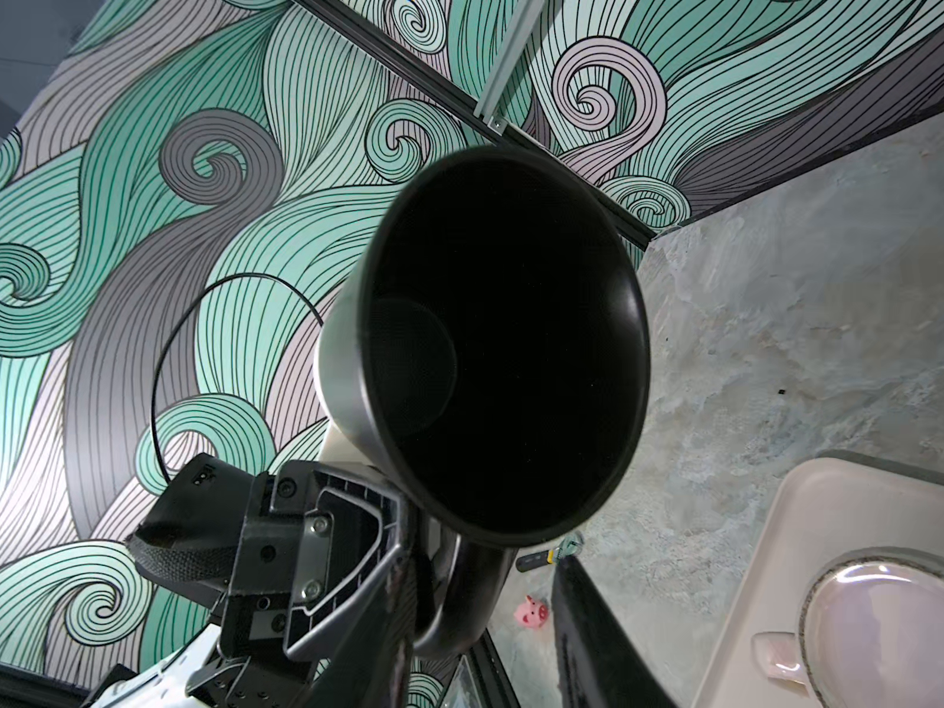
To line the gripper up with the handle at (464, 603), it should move 0.4 cm left and 1.0 cm down.
